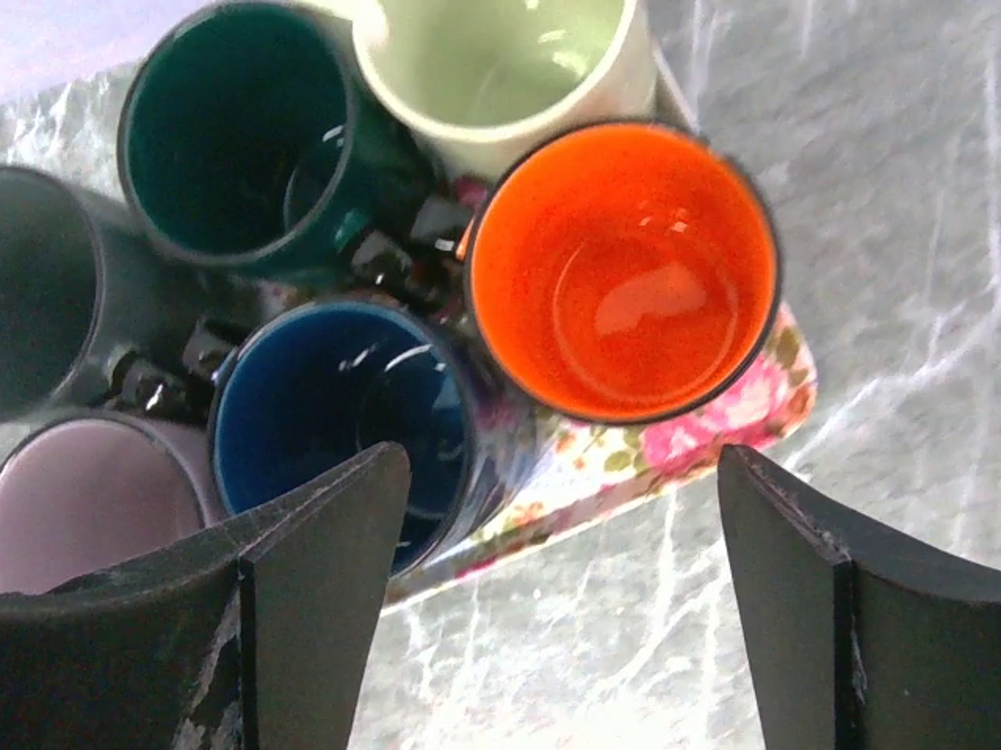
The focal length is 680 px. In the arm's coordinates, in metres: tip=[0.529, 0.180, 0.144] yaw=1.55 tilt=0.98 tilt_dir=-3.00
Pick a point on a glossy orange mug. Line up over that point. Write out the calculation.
Glossy orange mug: at (622, 259)
Spot straight below the gripper: (646, 449)
Offset right in the image: about -0.008 m
Offset up in the image: about 0.075 m
Image right, in the arm's axes = (cos(yaw), sin(yaw)) = (cos(1.55), sin(1.55)) = (0.021, 1.000)
Image up, in the arm's axes = (-sin(yaw), cos(yaw)) = (-1.000, 0.021)
Move = offset right * image right + offset up * image up = -0.008 * (0.021, 1.000) + 0.075 * (-1.000, 0.021) = (-0.075, -0.006) m
Goal = tip + move = (0.529, 0.180) + (-0.075, -0.006) = (0.454, 0.174) m
Length of the move = sqrt((-0.075)^2 + (-0.006)^2) = 0.075 m
Lined up before moving (within 0.02 m)? 0.075 >= 0.02, so no
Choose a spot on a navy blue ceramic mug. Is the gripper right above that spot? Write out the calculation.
Navy blue ceramic mug: at (351, 376)
Spot straight below the gripper: (646, 449)
Offset right in the image: about -0.104 m
Offset up in the image: about 0.026 m
Image right, in the arm's axes = (cos(yaw), sin(yaw)) = (cos(1.55), sin(1.55)) = (0.021, 1.000)
Image up, in the arm's axes = (-sin(yaw), cos(yaw)) = (-1.000, 0.021)
Move = offset right * image right + offset up * image up = -0.104 * (0.021, 1.000) + 0.026 * (-1.000, 0.021) = (-0.028, -0.103) m
Goal = tip + move = (0.529, 0.180) + (-0.028, -0.103) = (0.501, 0.077) m
Length of the move = sqrt((-0.028)^2 + (-0.103)^2) = 0.107 m
Lined up (within 0.02 m)? 0.107 >= 0.02, so no
